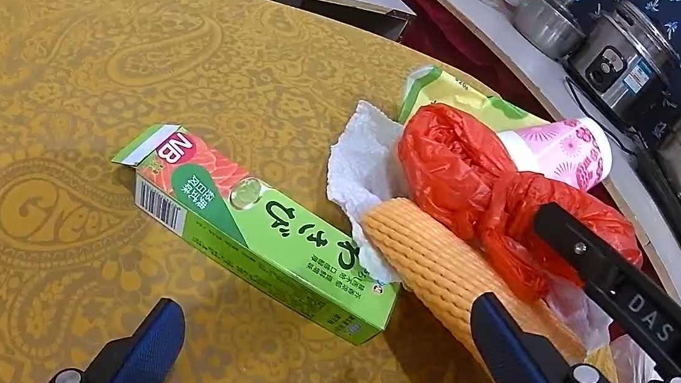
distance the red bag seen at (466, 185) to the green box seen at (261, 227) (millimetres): 111
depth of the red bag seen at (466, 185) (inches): 7.8
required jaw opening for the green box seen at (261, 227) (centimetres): 4.8
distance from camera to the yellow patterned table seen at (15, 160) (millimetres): 173
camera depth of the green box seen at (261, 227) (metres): 0.183
